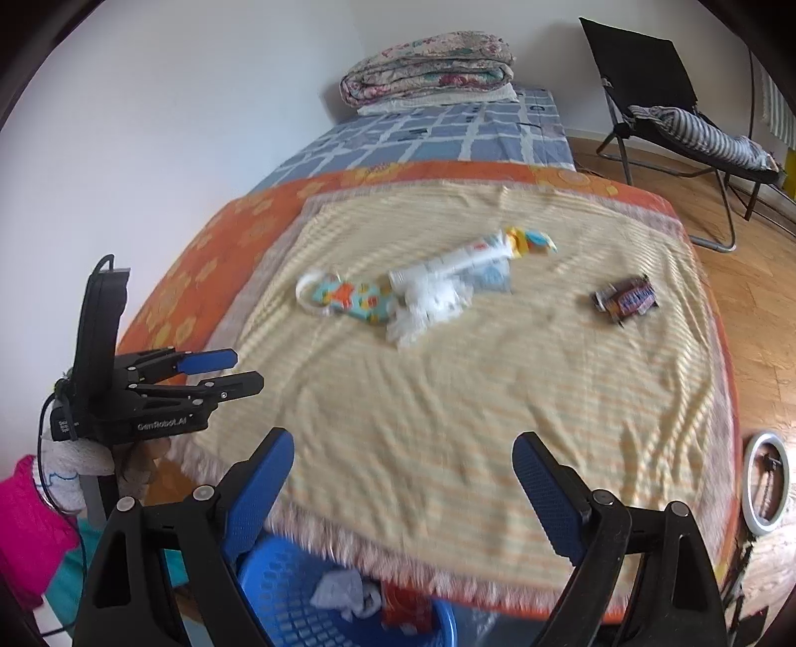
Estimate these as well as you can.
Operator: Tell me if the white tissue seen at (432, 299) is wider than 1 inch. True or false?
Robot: true
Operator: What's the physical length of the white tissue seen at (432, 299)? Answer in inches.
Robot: 3.4
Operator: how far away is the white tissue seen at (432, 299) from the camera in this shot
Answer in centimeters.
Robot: 28.1
